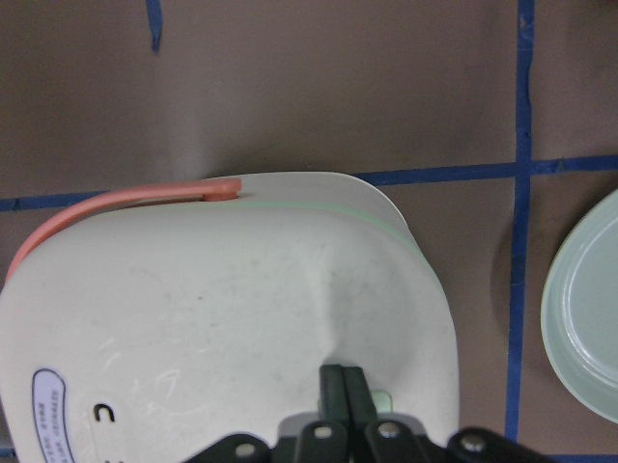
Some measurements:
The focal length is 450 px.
Are the camera and the surface at (x=164, y=213) more than 100 mm apart? Yes.
Compared with the button at (x=386, y=398), is the surface at (x=461, y=340) closer to the camera? No.
the depth at the surface at (x=593, y=129)? Roughly is fine. 291 mm.
between the surface at (x=29, y=286) and the surface at (x=168, y=21) which is further from camera The surface at (x=168, y=21).
